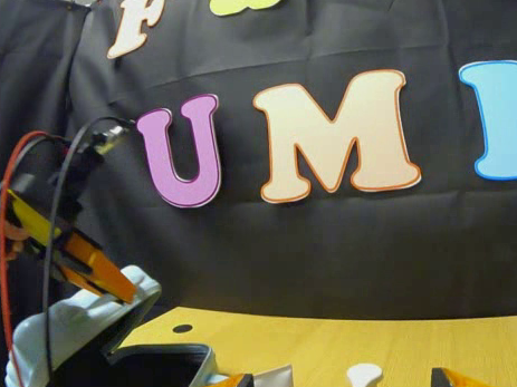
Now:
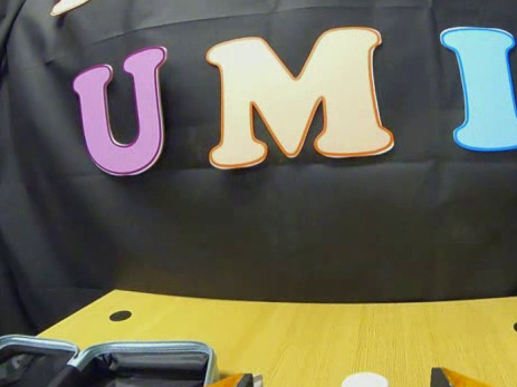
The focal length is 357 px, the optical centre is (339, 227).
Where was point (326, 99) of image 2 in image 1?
[359, 139]
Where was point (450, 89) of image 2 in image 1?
[470, 123]
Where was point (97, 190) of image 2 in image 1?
[164, 219]
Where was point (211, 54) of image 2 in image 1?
[257, 100]
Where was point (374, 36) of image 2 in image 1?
[399, 77]
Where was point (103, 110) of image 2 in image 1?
[166, 150]
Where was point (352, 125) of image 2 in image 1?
[383, 162]
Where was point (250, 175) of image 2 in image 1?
[297, 208]
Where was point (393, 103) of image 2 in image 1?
[419, 139]
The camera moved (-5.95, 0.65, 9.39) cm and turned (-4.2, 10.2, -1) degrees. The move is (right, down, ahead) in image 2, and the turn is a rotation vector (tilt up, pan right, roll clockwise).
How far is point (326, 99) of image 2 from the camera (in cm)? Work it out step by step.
In image 1: (359, 139)
Lens distortion: too large to triangulate
Depth by eye ≈ 67.2 cm
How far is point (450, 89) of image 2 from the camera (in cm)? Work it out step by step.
In image 1: (470, 123)
Lens distortion: too large to triangulate
Depth by eye ≈ 64.4 cm
